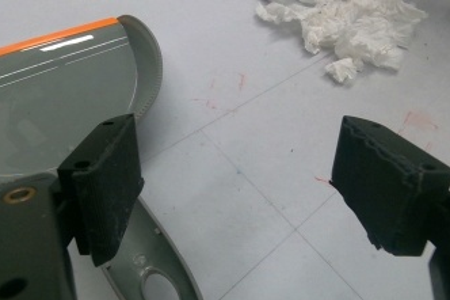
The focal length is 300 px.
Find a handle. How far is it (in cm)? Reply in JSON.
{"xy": [156, 291], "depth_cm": 13.3}
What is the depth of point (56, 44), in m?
0.23
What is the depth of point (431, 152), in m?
0.22
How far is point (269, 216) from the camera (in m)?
0.18
